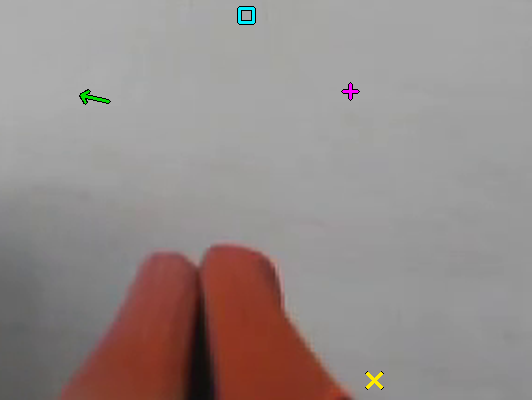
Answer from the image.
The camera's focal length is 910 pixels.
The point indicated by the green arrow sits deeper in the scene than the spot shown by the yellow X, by 4.5 centimeters.
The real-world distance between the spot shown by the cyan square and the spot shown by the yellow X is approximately 12.2 centimeters.
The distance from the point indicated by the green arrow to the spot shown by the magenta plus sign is 8.8 centimeters.
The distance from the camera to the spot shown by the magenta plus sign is 28.3 centimeters.
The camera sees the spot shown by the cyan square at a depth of 29.9 centimeters.
